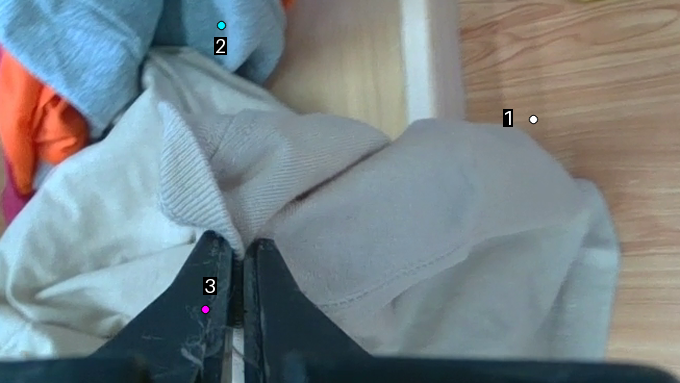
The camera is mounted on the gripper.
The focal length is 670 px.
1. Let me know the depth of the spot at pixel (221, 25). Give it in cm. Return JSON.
{"value_cm": 38.6}
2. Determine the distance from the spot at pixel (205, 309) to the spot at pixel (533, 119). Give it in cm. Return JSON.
{"value_cm": 28.5}
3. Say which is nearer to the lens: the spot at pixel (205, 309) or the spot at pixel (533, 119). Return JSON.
{"value": "spot at pixel (205, 309)"}
